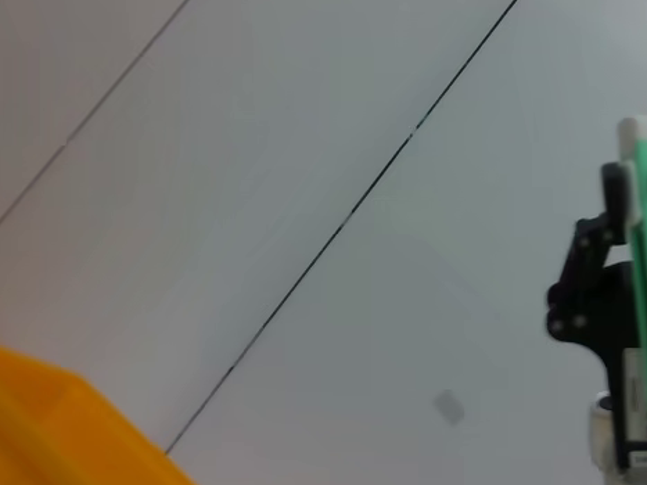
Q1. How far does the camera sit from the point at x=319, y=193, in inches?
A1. Somewhere near 31.7 in.

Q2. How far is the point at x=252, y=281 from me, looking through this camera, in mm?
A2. Its depth is about 799 mm.

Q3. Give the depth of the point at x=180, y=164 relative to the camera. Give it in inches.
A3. Its depth is about 23.8 in.

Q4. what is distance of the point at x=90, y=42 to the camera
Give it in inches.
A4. About 18.7 in from the camera.

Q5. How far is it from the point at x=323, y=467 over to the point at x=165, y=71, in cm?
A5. About 44.3 cm, straight-line.

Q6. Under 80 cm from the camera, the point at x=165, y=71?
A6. Yep

